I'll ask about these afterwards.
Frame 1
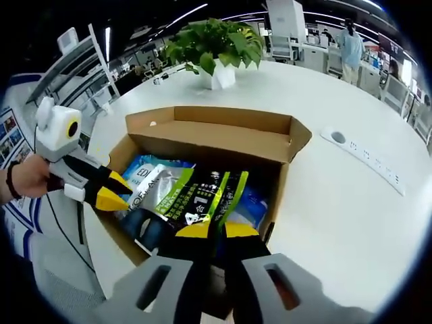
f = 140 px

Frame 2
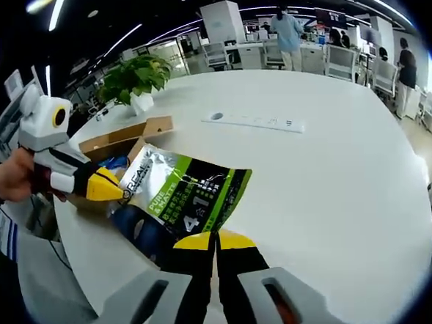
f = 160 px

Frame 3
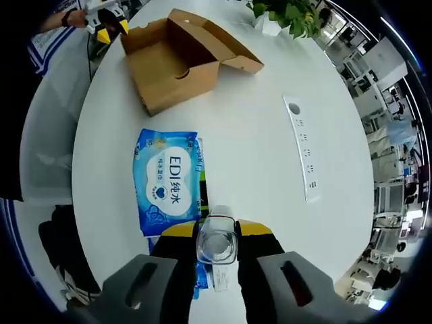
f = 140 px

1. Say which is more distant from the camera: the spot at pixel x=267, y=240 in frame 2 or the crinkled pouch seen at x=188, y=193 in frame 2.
As for the spot at pixel x=267, y=240 in frame 2 and the crinkled pouch seen at x=188, y=193 in frame 2, the farther away is the spot at pixel x=267, y=240 in frame 2.
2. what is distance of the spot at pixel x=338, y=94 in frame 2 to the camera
The camera sees the spot at pixel x=338, y=94 in frame 2 at a depth of 42.3 centimetres.
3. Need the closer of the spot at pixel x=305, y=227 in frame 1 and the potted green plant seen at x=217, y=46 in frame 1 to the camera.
Of the spot at pixel x=305, y=227 in frame 1 and the potted green plant seen at x=217, y=46 in frame 1, the shallower in depth is the spot at pixel x=305, y=227 in frame 1.
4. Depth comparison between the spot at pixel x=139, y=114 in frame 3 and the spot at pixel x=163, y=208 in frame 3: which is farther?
Checking the spot at pixel x=139, y=114 in frame 3 against the spot at pixel x=163, y=208 in frame 3, the farther from the camera turns out to be the spot at pixel x=139, y=114 in frame 3.
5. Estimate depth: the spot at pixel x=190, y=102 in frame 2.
The range from the camera to the spot at pixel x=190, y=102 in frame 2 is 59.9 centimetres.
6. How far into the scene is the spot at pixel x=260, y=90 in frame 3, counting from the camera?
The range from the camera to the spot at pixel x=260, y=90 in frame 3 is 33.0 centimetres.
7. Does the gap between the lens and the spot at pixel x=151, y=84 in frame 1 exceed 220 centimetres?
No
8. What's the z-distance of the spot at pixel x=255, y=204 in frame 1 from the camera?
Measured from the camera, the spot at pixel x=255, y=204 in frame 1 is 14.8 centimetres away.
